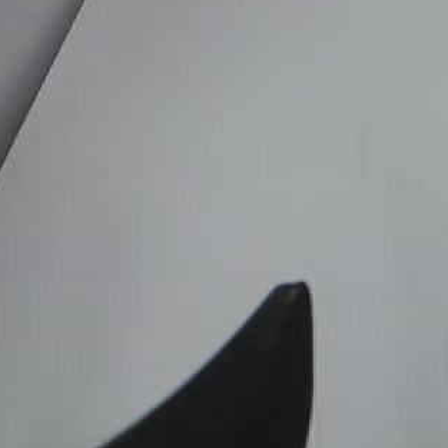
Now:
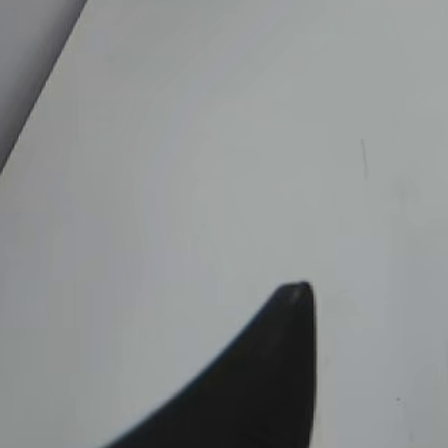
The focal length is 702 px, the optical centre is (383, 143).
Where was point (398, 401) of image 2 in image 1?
[397, 402]
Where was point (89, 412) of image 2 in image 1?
[87, 414]
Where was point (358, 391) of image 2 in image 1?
[357, 392]
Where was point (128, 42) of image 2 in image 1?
[125, 42]
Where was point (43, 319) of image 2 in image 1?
[41, 320]
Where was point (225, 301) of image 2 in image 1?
[223, 301]
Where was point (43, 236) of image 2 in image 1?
[41, 237]
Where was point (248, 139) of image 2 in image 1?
[246, 139]
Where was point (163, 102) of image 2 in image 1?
[161, 102]
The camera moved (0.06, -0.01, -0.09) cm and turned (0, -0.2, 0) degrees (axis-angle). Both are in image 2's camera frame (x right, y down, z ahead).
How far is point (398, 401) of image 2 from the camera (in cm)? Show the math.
Same point in image 1: (397, 402)
Lens distortion: small
With the camera's turn undone = (397, 402) rotated by (0, 0.2, 0) degrees = (399, 402)
Shift in x = 399 - 398 = 1 px, too small to triangulate
Estimated depth ≈ 36.3 cm
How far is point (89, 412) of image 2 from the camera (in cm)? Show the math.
Same point in image 1: (87, 414)
Lens distortion: small
With the camera's turn undone = (87, 414) rotated by (0, 0.2, 0) degrees = (90, 414)
Shift in y = 414 - 412 = 2 px, too small to triangulate
Estimated depth ≈ 36.9 cm
